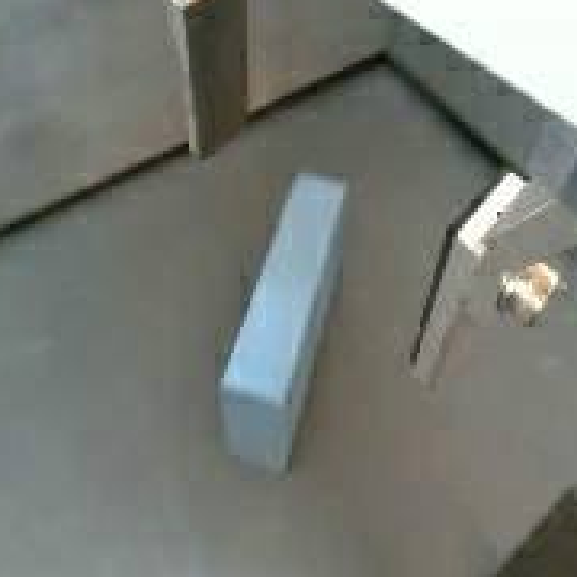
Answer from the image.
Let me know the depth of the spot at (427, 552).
Around 19 cm
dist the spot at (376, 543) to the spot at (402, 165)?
Around 19 cm
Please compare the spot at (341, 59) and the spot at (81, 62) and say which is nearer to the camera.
The spot at (81, 62)
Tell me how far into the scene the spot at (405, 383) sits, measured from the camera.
Around 23 cm
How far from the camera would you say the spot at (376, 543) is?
Around 19 cm
